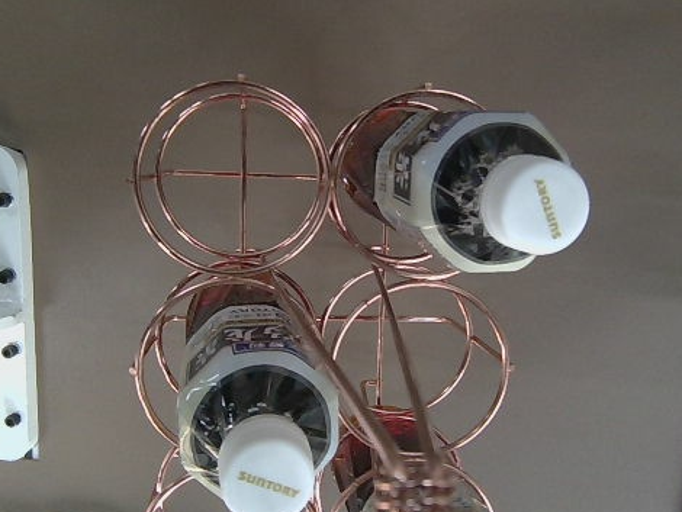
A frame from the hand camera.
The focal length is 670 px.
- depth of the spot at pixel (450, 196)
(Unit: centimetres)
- 23.5cm.
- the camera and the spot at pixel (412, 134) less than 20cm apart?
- No.
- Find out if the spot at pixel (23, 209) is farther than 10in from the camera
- Yes.
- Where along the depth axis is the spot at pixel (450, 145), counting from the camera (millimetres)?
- 239mm.
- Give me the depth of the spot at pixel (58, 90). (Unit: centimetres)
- 50.1cm.
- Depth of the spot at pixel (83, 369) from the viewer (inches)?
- 21.5in.
